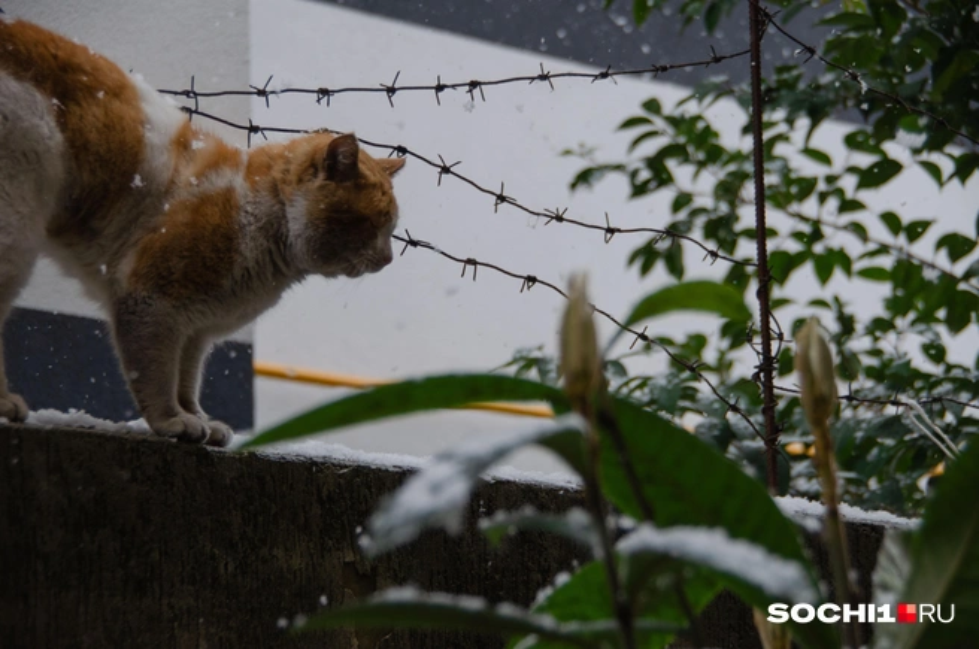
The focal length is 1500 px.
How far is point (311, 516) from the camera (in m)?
1.239
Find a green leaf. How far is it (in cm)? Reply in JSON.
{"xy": [406, 402], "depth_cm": 84.2}
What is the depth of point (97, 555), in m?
1.130
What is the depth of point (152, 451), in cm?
117.8
